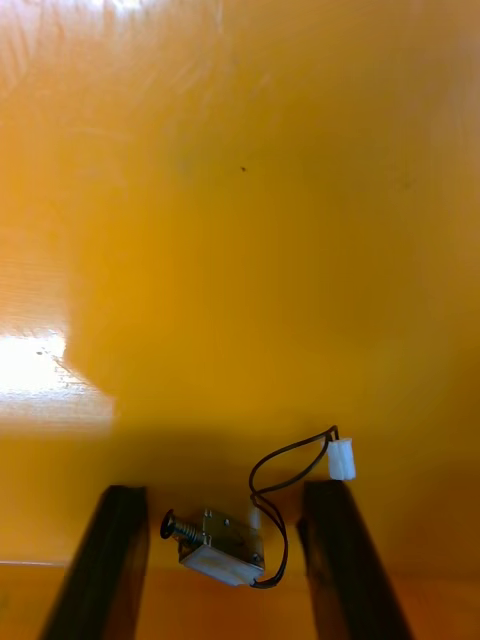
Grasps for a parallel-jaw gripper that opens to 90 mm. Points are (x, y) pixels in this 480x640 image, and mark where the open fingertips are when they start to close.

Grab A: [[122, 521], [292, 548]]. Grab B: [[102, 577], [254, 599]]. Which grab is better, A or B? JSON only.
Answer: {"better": "A", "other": "misses"}

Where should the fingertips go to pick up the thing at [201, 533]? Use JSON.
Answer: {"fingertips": [[175, 562], [254, 503]]}

